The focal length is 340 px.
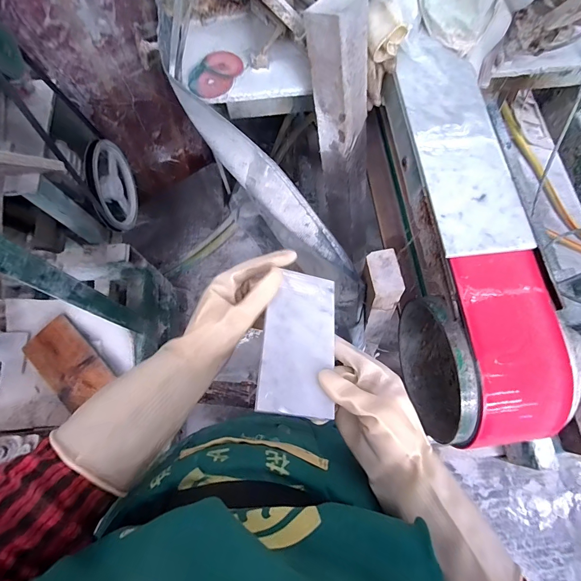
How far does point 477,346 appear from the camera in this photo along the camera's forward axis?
51.1cm

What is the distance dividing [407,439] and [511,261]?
386mm

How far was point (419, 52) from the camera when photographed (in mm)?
654

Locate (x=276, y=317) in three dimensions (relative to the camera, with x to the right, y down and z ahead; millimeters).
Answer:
(-14, 27, 344)

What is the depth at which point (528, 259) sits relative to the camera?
54.1 cm

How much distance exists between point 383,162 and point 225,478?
90.9 centimetres

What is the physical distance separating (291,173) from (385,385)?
129.7 cm

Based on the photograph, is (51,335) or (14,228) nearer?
(14,228)

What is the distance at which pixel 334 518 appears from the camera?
243 millimetres

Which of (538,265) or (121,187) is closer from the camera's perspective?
(538,265)

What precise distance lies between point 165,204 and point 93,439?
4.597ft

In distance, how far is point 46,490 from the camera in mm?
247

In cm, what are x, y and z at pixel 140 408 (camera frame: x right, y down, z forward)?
(-12.9, 10.1, 28.9)

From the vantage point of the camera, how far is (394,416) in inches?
12.29

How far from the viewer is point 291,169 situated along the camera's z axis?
147.9cm

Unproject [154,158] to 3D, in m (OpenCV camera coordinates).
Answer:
(-0.527, -0.510, 1.300)

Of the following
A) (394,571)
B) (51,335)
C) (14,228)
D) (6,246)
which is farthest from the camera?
(51,335)

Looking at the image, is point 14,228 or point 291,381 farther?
point 14,228

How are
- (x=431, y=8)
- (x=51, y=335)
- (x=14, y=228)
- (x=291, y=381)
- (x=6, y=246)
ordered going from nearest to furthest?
1. (x=291, y=381)
2. (x=6, y=246)
3. (x=431, y=8)
4. (x=14, y=228)
5. (x=51, y=335)

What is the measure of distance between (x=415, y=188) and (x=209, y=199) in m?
1.04

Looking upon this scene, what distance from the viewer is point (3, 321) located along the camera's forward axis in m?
0.85

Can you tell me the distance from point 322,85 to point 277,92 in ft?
0.42

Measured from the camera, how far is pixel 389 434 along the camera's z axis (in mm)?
301
